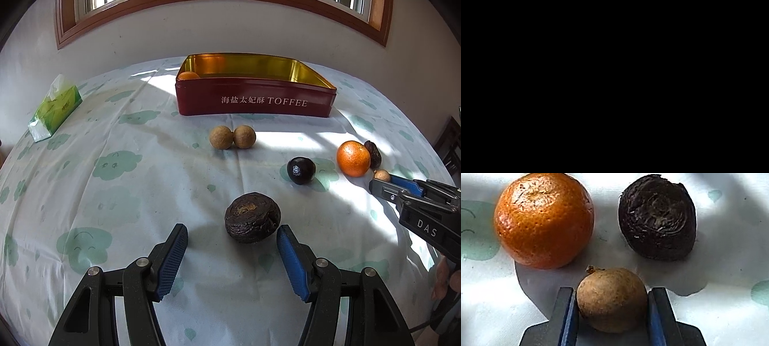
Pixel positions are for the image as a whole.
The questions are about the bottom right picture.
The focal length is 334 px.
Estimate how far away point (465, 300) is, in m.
0.130
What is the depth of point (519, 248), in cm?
12.3
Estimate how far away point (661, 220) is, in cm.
13.2
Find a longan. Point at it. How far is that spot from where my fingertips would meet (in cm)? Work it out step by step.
Where the fingertips would meet: at (613, 305), depth ≈ 12.9 cm
Longan: at (612, 300), depth ≈ 10.7 cm
Ahead = object depth − fingertip depth = 10.7 − 12.9 = -2.2 cm
Right of the fingertips ≈ -0.1 cm
Down from the fingertips ≈ -0.8 cm
Straight-line distance = √(ahead² + right² + down²) = √((-2.2)² + (-0.1)² + (-0.8)²) = 2.3 cm
